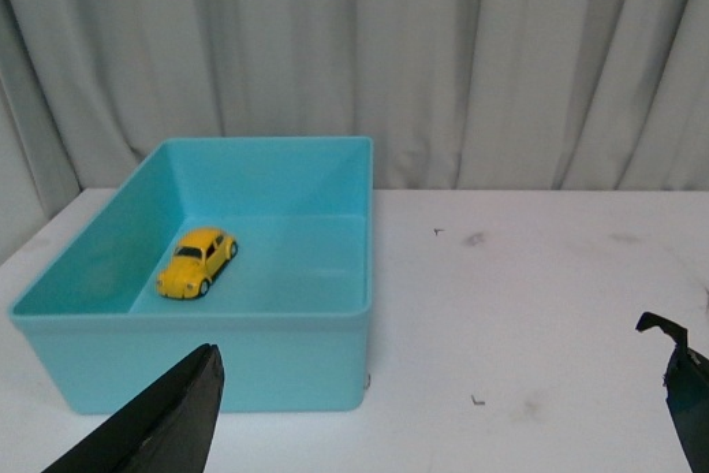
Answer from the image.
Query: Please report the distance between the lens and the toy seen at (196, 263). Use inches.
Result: Its depth is about 20.2 in.
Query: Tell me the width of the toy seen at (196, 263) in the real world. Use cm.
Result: roughly 4.6 cm
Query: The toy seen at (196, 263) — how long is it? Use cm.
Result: Estimated 8.3 cm.
